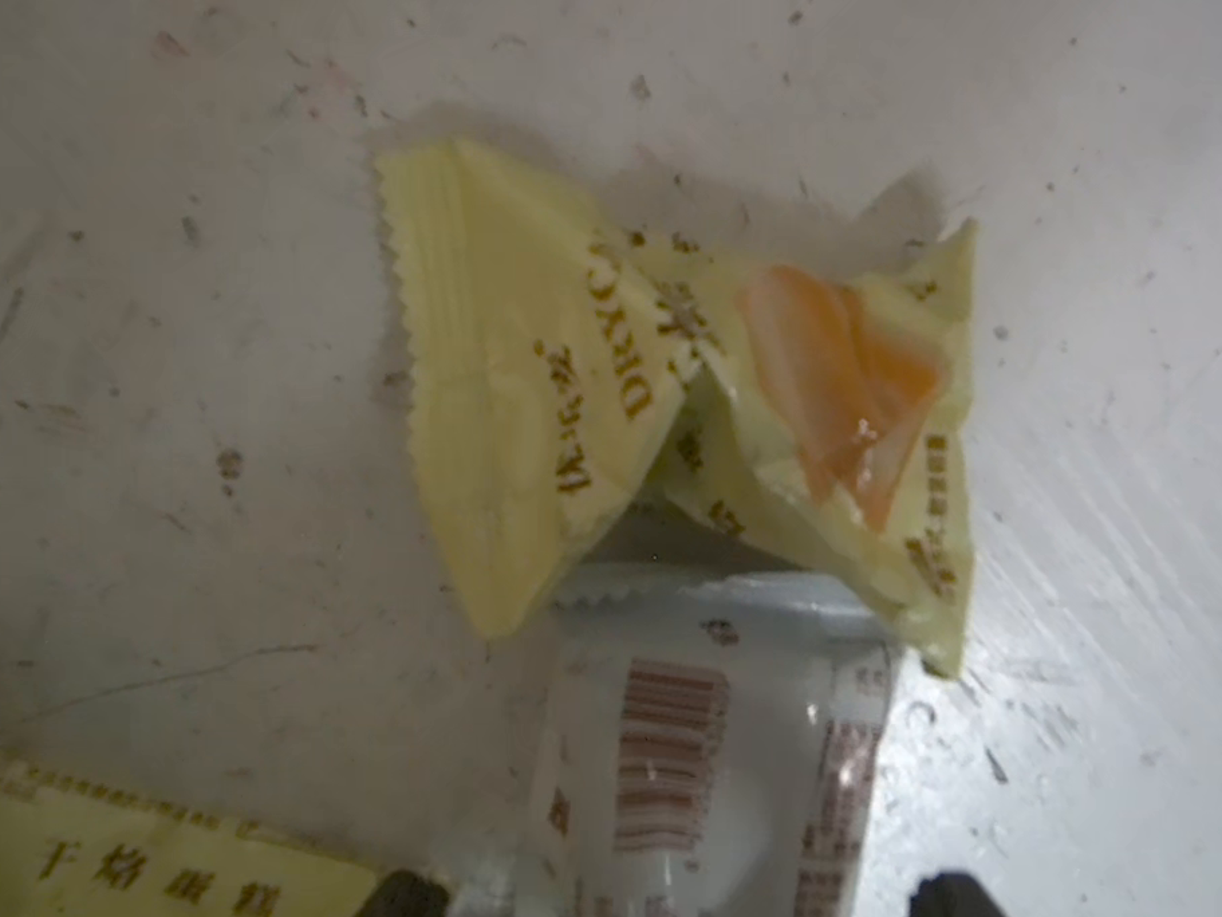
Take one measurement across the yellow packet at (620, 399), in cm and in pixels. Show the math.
Physical span ≈ 6.2 cm
Endpoints: (415, 383), (960, 428)
Span in pixels = sqrt((960 - 415)^2 + (428 - 383)^2) = 547 px
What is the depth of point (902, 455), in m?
0.10
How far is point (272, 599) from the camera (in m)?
0.11
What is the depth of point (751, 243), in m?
0.12
